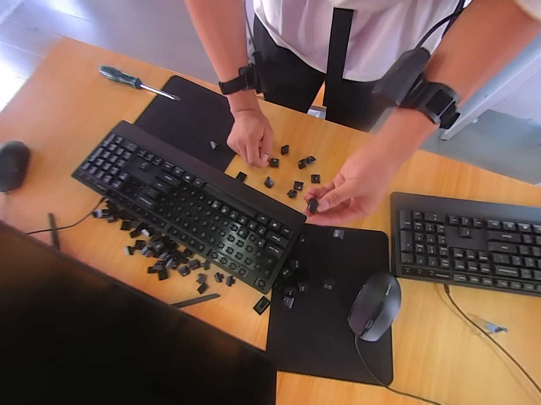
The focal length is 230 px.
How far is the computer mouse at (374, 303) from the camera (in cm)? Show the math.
Opposite edges: (392, 275), (358, 338)
Real span ≈ 11.6 cm
Span in the image = sqrt((392 - 358)^2 + (338 - 275)^2) = 72 px
Distance = focal length * real span / span in the image = 230 * 11.6 / 72 = 37.1 cm
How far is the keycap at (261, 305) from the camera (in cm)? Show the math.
Opposite edges: (267, 298), (256, 312)
Real span ≈ 3.0 cm
Span in the image = sqrt((267 - 256)^2 + (312 - 298)^2) = 18 px
Distance = focal length * real span / span in the image = 230 * 3.0 / 18 = 38.3 cm
